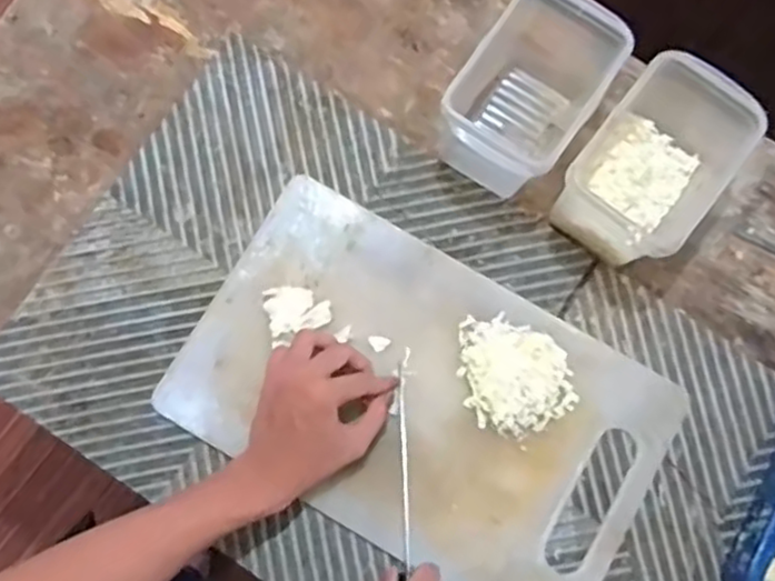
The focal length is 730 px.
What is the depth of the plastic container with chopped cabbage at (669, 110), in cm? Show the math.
Endpoints: (723, 73), (590, 251)
True size: about 18.8 cm
Apparent size = sqrt((723 - 590)^2 + (251 - 73)^2) = 222 px
Distance = focal length * true size / apparent size = 730 * 18.8 / 222 = 61.8 cm
